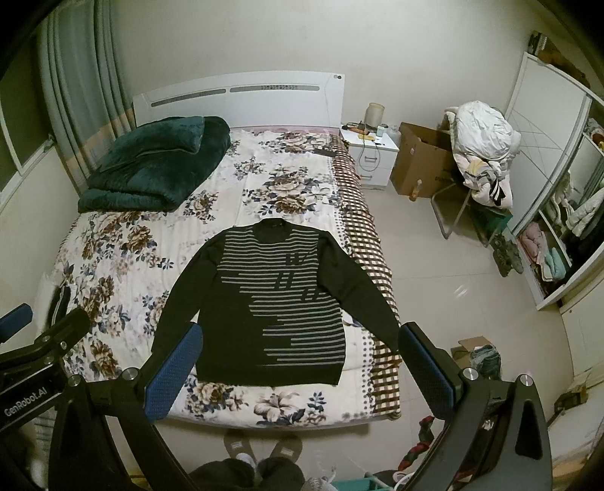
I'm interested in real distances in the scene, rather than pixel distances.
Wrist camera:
* **pixel column 288, row 325 distance from pixel column 327, row 102:** 1606 mm
* **pixel column 340, row 358 observed depth:** 632 mm
* **camera depth of pixel column 288, row 325:** 683 mm
